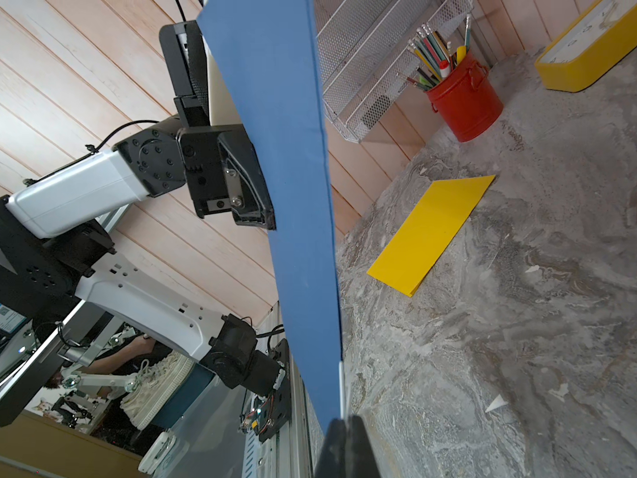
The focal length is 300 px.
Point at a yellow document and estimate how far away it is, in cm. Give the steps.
Location: (438, 216)
Edge pixels: (388, 285), (464, 178)
Size in the image = sqrt((464 - 388)**2 + (285 - 178)**2) = 131 px
Real size ~ 21.0 cm
Distance = focal length * real size / size in the image = 300 * 21.0 / 131 = 48.1 cm
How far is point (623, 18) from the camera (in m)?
0.360
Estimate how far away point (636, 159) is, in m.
0.288
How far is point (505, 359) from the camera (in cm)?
27.2
